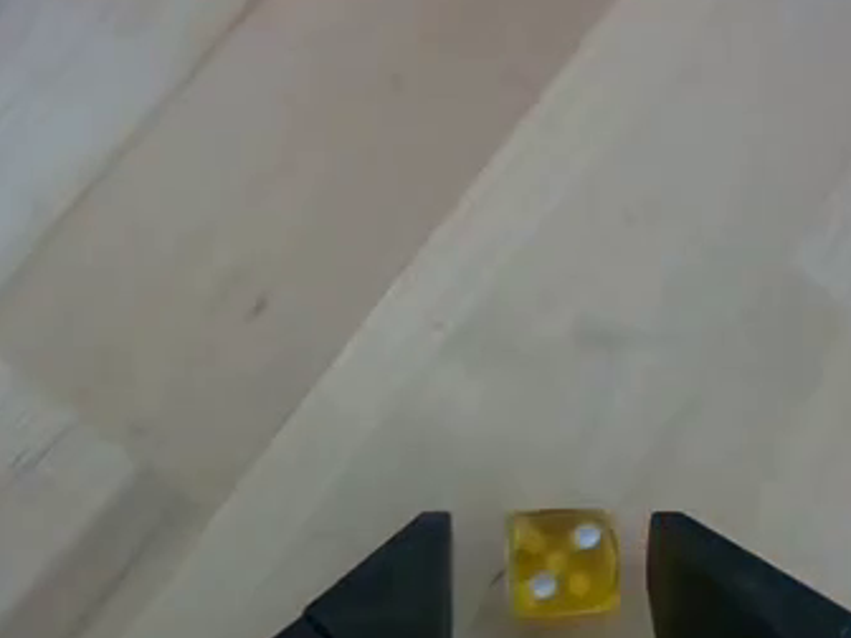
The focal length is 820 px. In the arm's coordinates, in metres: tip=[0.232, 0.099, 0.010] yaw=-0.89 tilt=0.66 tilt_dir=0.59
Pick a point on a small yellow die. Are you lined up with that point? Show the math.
Small yellow die: at (558, 565)
Going straight down, the gripper lands at: (537, 555)
Gap right in the picture: about 0.002 m
Gap up in the picture: about -0.002 m
Picture right, in the arm's axes = (cos(yaw), sin(yaw)) = (cos(-0.89), sin(-0.89)) = (0.629, -0.777)
Picture up, in the arm's axes = (-sin(yaw), cos(yaw)) = (0.777, 0.629)
Move = gap right * picture right + gap up * picture up = 0.002 * (0.629, -0.777) + (-0.002) * (0.777, 0.629) = (0.000, -0.003) m
Target = tip + move = (0.232, 0.099) + (0.000, -0.003) = (0.232, 0.096) m
Length of the move = sqrt(0.000^2 + (-0.003)^2) = 0.003 m
Lined up (within 0.02 m)? 0.003 < 0.02, so yes
